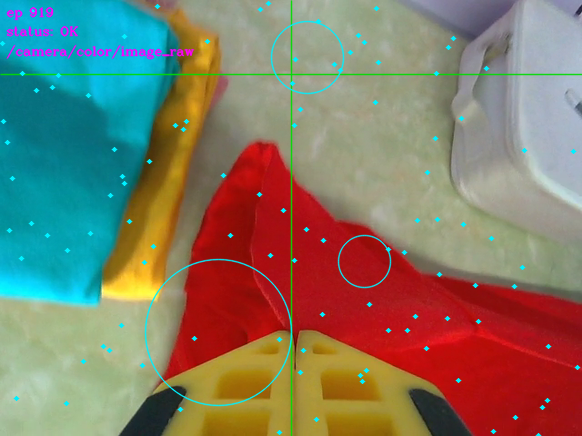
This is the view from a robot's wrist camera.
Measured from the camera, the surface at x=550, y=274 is 452 mm away.
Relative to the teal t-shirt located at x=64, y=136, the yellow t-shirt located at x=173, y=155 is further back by 48 mm.
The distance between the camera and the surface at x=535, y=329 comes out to 365 mm.
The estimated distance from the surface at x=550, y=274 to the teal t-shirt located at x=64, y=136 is 539 mm.
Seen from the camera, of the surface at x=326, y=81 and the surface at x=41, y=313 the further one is the surface at x=326, y=81.
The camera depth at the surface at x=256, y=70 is 369 mm.
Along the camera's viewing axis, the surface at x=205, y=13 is 363 mm out.
